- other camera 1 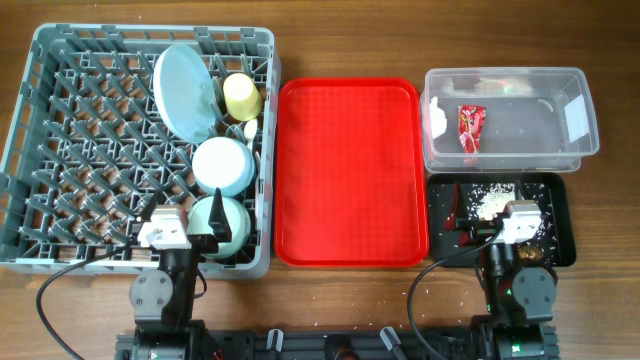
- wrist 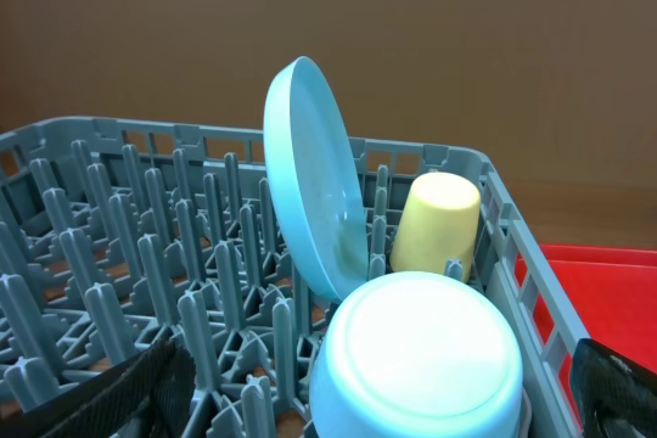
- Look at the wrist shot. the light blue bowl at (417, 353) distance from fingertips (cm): 10.1
